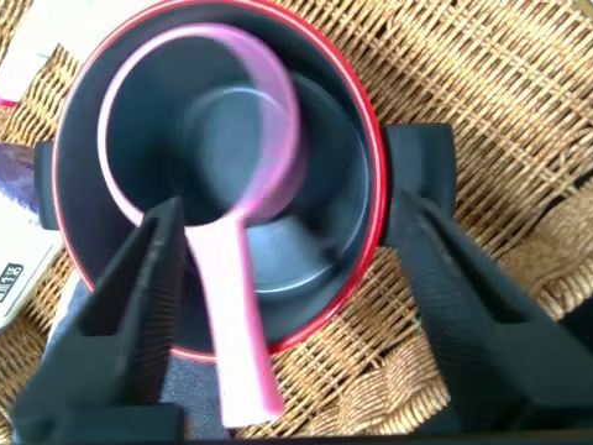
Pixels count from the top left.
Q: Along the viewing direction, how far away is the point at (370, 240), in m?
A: The depth is 0.139 meters.
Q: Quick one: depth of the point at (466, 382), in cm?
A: That's 8.6 centimeters.
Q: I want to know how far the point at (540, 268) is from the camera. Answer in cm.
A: 16.0 centimeters or so.
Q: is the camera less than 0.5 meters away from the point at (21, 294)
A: yes
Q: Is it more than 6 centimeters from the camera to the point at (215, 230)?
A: yes
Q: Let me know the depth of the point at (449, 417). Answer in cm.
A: 20.4 centimeters or so.
